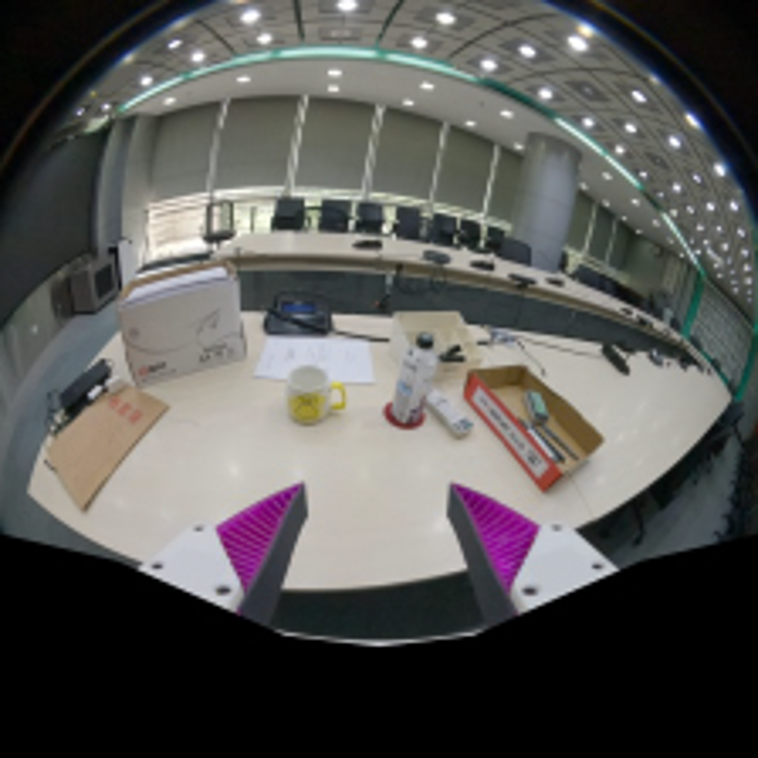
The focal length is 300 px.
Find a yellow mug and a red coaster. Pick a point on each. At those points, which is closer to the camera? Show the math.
Yellow mug: pixel (309, 390), depth ~ 52.9 cm
Red coaster: pixel (387, 407), depth ~ 65.0 cm
Comparison: 52.9 < 65.0
Closer to the camera: yellow mug
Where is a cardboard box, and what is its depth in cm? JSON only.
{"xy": [495, 407], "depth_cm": 62.7}
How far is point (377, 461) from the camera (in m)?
0.529
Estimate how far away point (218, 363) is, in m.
0.667
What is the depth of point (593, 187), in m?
4.395
